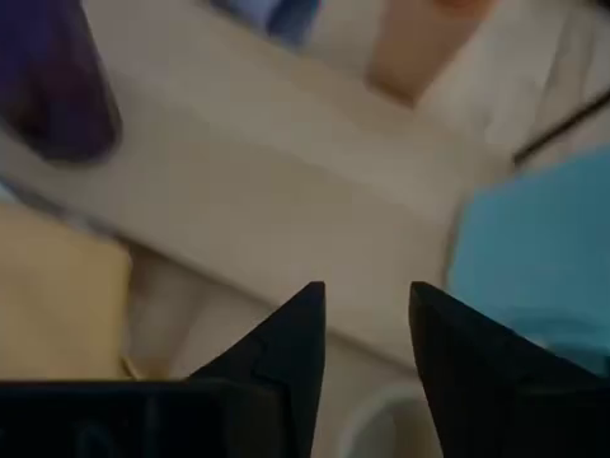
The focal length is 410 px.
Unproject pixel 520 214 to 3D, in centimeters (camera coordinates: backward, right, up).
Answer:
(-25.5, 13.8, 0.9)

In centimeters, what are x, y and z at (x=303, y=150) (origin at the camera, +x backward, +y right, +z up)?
(-32.3, -0.1, 6.1)

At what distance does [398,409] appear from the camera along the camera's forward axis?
301 millimetres

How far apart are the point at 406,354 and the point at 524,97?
325 millimetres

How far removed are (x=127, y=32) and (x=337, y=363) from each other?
0.31 m

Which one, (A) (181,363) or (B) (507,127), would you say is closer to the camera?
(A) (181,363)

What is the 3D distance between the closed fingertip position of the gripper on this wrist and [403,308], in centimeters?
19.9

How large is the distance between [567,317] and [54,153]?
0.31 m

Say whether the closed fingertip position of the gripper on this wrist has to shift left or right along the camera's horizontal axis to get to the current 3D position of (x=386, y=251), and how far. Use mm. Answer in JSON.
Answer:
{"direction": "right", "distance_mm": 44}

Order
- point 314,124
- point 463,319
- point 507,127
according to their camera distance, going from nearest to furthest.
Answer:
point 463,319, point 314,124, point 507,127

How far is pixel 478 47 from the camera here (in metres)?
0.45

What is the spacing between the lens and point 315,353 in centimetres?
8.8

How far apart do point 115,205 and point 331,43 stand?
0.855ft

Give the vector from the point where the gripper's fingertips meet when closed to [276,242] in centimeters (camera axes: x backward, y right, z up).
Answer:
(-19.0, -3.8, 1.1)

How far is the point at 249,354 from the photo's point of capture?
6.7 centimetres

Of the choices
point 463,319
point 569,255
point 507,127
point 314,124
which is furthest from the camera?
point 507,127

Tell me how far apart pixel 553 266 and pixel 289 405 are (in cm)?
19.9

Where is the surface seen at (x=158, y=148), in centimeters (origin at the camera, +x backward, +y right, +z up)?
(-30.8, -10.6, 5.9)

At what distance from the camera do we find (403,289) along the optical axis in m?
0.30

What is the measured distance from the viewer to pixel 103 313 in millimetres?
262

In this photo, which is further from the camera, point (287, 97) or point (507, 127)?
point (507, 127)

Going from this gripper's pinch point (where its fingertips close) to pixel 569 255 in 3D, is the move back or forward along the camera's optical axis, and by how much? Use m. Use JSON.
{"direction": "forward", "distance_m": 0.094}

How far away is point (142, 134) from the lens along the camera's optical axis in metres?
0.31

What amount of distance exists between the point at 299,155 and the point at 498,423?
278mm

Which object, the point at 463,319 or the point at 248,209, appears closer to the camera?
the point at 463,319

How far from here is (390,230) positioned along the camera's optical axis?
313 millimetres

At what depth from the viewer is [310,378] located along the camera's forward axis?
0.08 metres
